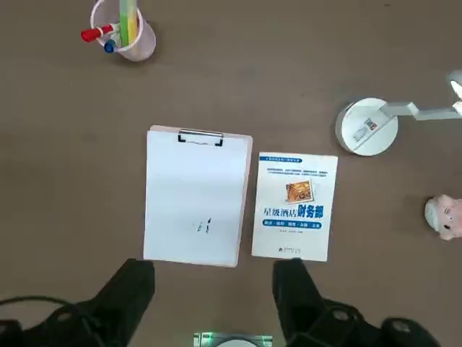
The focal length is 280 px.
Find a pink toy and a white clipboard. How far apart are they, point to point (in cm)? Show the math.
Pink toy: at (443, 210), depth ~ 57.6 cm
White clipboard: at (196, 168), depth ~ 61.4 cm
Offset in the image plane ~ 52.6 cm
Depth offset = 61.4 - 57.6 = 3.8 cm
Total distance = sqrt(offset in the image plane**2 + depth offset**2) = sqrt(52.6**2 + 3.8**2) = 52.7 cm
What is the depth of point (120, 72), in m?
0.583
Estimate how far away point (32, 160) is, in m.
0.617
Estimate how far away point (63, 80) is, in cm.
58.6
